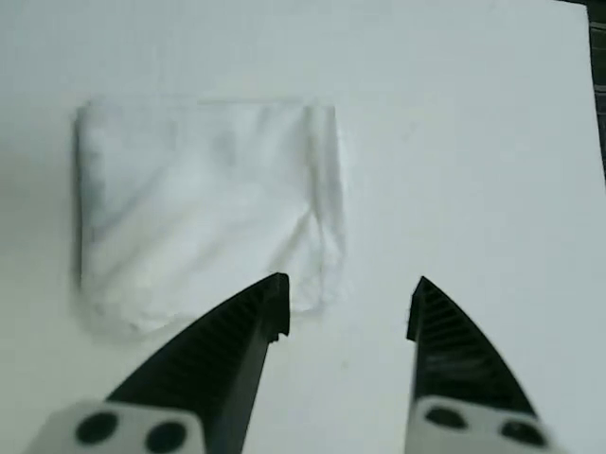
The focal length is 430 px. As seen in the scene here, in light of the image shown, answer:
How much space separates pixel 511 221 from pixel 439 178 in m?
0.069

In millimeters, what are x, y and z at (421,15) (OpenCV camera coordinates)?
(86, -167, 339)

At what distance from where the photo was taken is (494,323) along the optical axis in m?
0.322

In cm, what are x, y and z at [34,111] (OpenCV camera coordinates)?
(-16.7, -7.0, 25.8)

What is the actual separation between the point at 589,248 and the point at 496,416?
34.1 cm

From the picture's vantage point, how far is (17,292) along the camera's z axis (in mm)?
245

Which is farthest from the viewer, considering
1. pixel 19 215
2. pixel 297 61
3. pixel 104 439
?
pixel 297 61

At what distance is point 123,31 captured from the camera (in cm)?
27.7

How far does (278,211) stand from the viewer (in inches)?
10.64

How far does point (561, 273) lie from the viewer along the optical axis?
34.3cm

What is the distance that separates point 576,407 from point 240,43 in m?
0.372

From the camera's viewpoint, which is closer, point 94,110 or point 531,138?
point 94,110

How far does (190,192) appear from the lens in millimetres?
258

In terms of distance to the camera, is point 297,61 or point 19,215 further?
point 297,61

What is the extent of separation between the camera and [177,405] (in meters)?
0.082

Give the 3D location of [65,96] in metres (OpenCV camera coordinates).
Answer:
(-0.151, -0.080, 0.263)

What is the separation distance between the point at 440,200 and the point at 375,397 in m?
0.150

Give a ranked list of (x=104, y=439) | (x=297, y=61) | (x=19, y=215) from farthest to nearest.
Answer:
(x=297, y=61)
(x=19, y=215)
(x=104, y=439)

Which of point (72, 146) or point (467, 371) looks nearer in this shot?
point (467, 371)

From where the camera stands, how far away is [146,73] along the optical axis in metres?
0.278

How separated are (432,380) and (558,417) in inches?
12.29

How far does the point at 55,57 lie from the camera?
26.4 cm
